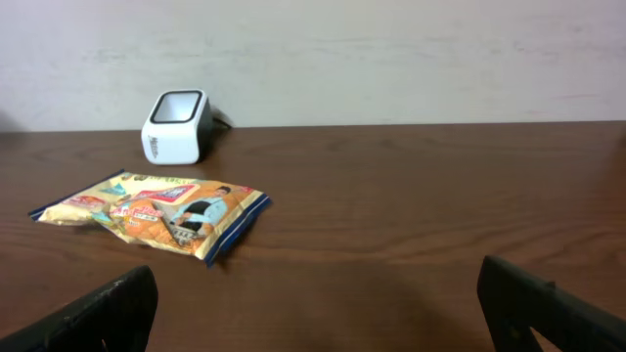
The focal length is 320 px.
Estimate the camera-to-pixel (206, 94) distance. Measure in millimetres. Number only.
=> 531
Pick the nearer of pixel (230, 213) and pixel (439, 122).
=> pixel (230, 213)
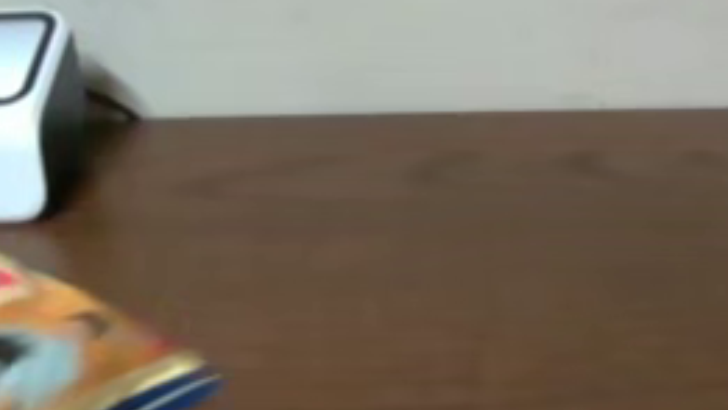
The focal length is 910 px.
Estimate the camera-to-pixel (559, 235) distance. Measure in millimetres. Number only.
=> 465
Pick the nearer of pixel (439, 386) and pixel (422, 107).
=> pixel (439, 386)
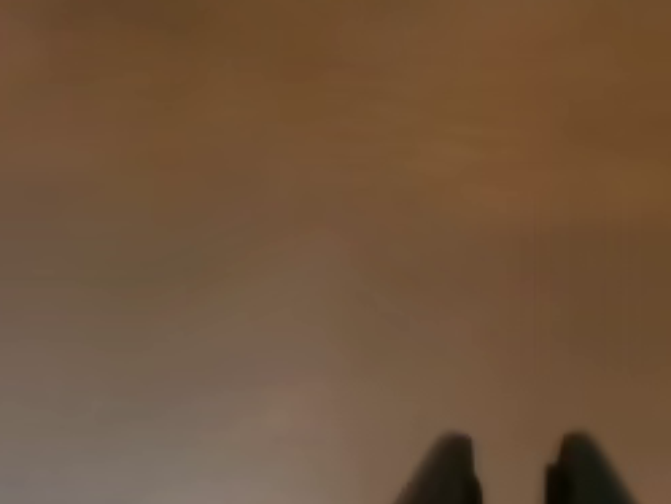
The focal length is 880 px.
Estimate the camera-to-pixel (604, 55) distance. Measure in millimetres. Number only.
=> 463
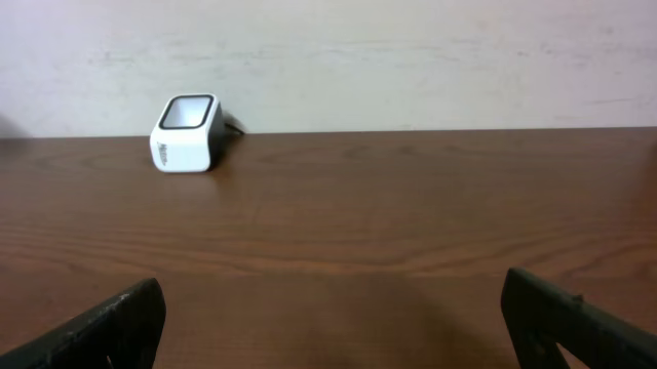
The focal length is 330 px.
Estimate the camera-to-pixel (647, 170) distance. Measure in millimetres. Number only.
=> 451
